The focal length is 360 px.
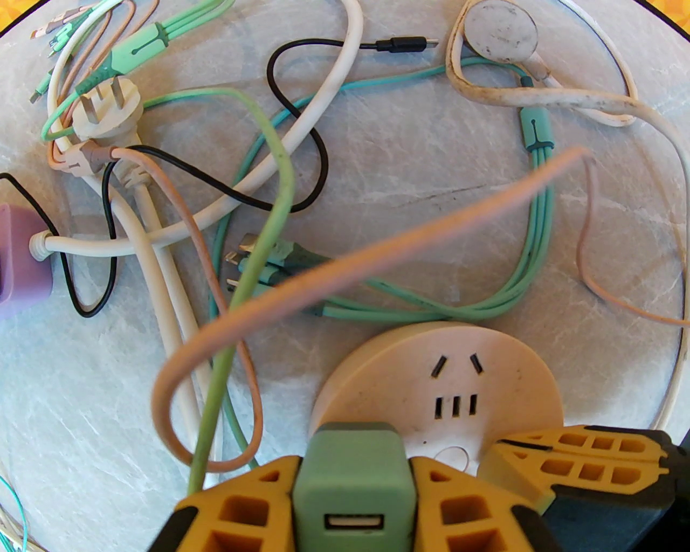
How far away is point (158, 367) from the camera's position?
13.7cm

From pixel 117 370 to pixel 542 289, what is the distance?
19.4 centimetres

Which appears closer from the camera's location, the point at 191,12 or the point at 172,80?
the point at 191,12

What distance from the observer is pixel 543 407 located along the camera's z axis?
112 millimetres

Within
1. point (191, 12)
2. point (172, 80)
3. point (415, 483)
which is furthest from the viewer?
point (172, 80)

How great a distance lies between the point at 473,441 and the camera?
0.365 ft

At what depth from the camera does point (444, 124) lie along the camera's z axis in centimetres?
14.1

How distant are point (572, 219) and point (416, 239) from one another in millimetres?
81

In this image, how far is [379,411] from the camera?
0.362 ft

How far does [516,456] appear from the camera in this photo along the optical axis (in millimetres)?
96

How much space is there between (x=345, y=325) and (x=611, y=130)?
185 millimetres

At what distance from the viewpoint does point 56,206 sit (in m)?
0.134

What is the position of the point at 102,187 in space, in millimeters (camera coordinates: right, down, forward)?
(-94, -39, 111)

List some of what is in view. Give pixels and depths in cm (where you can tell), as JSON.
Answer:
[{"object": "round cream socket", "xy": [458, 372], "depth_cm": 11.2}, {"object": "purple adapter", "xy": [19, 259]}, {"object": "green cube plug", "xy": [350, 468], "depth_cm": 7.0}, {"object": "white three-pin plug", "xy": [107, 116], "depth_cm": 10.8}]

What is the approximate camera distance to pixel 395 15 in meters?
0.141

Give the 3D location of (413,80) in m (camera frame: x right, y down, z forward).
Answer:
(0.031, -0.094, 0.141)

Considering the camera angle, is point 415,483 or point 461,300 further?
point 461,300

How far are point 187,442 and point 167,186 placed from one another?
0.106 metres
